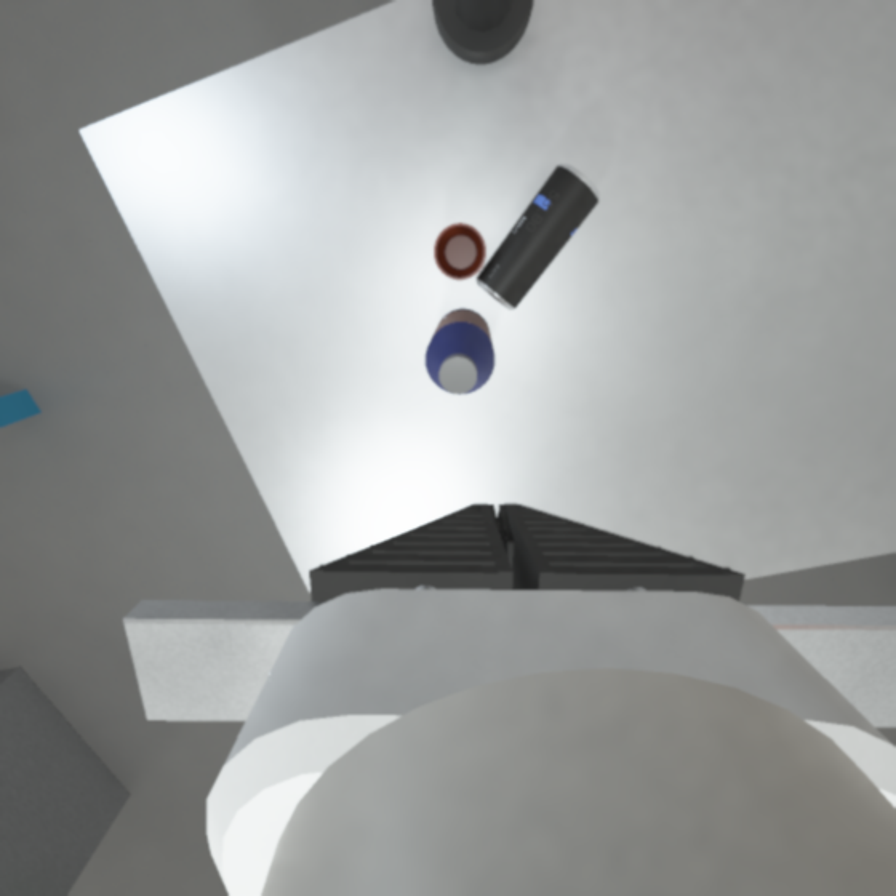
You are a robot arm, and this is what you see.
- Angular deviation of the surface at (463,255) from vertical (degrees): 89
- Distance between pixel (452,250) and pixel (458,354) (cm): 18.6
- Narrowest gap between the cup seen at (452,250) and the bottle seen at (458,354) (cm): 3.1
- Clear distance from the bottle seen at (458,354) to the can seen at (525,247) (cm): 2.4
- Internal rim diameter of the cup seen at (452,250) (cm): 4.8
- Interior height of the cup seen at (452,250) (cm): 4.0
